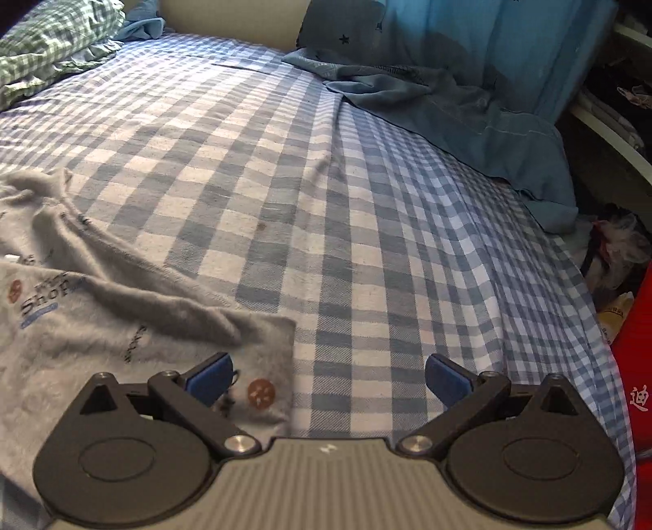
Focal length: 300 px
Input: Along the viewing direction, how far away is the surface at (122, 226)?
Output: 20.6 cm
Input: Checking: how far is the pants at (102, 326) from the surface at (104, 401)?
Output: 10.6 cm
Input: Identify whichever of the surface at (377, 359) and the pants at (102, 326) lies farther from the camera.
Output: the surface at (377, 359)
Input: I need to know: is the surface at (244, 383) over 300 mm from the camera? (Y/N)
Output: N
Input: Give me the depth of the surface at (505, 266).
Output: 40.1 cm
